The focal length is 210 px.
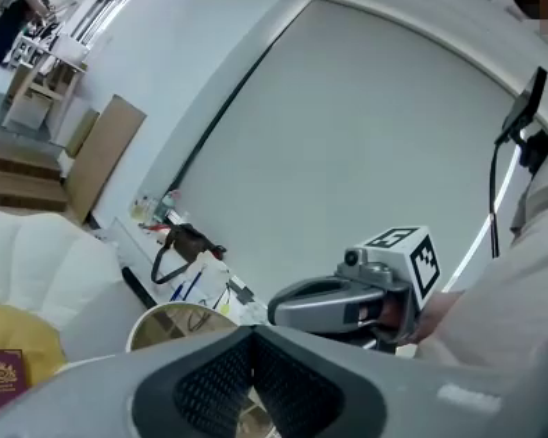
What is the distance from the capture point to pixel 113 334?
0.530m

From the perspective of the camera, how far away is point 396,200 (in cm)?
101.3

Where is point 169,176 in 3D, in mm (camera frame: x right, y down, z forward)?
(-719, -299, 1339)

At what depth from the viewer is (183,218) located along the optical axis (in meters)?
1.285

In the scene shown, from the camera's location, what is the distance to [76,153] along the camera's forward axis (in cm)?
139.3

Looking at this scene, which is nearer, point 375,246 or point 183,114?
point 375,246

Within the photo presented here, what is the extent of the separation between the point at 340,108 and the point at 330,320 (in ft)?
4.086

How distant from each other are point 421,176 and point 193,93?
138.2 cm

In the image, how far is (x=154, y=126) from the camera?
3.908ft

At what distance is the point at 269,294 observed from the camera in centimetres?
114.8

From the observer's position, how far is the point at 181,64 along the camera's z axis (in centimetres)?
117.8

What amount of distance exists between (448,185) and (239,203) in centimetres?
117.7

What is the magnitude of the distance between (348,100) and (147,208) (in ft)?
4.608

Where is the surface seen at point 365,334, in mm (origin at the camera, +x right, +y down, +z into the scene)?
(92, 113, 183)

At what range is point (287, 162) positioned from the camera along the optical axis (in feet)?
3.878

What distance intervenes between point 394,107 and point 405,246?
48.01 inches

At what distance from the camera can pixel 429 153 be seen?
0.978m

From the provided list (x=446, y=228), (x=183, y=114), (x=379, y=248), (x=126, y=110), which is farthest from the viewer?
(x=126, y=110)

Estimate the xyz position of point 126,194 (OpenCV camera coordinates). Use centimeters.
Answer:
(-97.6, -16.9, 120.5)

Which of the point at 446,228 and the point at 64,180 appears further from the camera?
the point at 64,180

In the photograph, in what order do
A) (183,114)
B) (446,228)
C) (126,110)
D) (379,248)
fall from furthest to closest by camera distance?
(126,110) → (183,114) → (446,228) → (379,248)

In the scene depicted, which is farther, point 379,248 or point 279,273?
point 279,273

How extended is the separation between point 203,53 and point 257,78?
0.402m
